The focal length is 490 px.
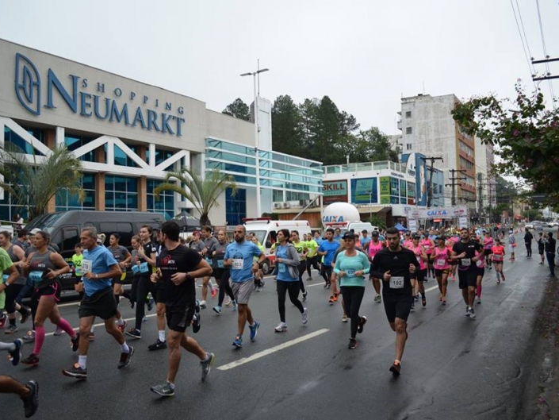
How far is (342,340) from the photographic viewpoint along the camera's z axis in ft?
27.1

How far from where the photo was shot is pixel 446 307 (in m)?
11.9

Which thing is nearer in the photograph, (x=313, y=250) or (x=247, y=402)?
(x=247, y=402)

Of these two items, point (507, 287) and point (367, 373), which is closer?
point (367, 373)

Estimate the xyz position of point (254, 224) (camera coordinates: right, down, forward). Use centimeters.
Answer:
(-110, 61, 2114)

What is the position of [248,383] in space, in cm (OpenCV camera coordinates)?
(-37, 208, 586)

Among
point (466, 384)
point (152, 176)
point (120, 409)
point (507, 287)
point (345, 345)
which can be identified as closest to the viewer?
point (120, 409)

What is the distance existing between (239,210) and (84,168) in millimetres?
15666

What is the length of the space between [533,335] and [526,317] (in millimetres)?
1967

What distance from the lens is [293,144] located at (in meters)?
75.8

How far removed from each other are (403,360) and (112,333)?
13.2 ft

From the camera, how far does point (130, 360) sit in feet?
22.3

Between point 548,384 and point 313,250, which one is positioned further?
point 313,250

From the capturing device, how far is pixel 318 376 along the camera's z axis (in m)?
6.23

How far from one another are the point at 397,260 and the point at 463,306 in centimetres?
620

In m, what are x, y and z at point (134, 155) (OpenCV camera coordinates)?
(-9.48, -3.58, 31.80)

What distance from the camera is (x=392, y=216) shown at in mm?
57571

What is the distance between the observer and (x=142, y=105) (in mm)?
32622

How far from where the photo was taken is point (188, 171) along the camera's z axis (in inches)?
1188

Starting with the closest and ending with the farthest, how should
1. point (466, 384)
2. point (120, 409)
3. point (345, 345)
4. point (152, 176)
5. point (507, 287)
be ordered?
point (120, 409), point (466, 384), point (345, 345), point (507, 287), point (152, 176)

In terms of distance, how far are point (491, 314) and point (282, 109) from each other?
70.3 meters

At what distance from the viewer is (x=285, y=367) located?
21.6 feet

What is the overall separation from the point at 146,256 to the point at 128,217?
8157 mm
